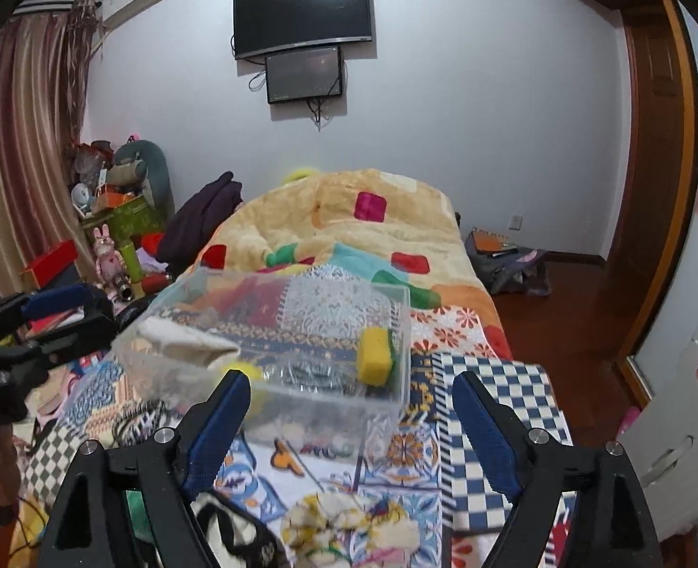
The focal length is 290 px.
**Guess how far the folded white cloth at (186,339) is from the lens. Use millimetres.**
232

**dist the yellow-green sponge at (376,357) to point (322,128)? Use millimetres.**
1501

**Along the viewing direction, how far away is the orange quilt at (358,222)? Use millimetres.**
764

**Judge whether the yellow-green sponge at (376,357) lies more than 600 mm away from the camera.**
no

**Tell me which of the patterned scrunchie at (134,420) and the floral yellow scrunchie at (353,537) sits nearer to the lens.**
floral yellow scrunchie

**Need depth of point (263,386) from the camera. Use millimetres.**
181

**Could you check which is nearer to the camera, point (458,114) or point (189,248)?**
point (189,248)

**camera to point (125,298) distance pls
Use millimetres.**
834

